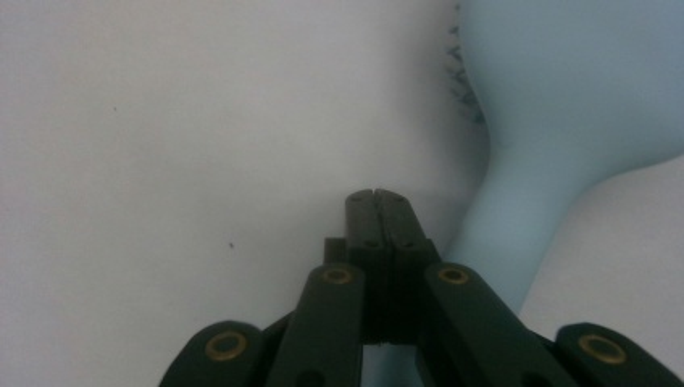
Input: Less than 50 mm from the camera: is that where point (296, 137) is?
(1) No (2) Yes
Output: 1
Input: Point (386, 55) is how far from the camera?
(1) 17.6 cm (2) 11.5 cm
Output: 2
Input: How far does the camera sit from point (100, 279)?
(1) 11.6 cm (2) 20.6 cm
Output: 1
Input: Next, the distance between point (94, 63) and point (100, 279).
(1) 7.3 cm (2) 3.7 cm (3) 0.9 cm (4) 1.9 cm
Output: 1
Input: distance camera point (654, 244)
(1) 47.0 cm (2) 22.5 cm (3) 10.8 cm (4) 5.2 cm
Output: 3
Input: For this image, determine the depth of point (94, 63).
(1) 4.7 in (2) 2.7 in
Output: 1
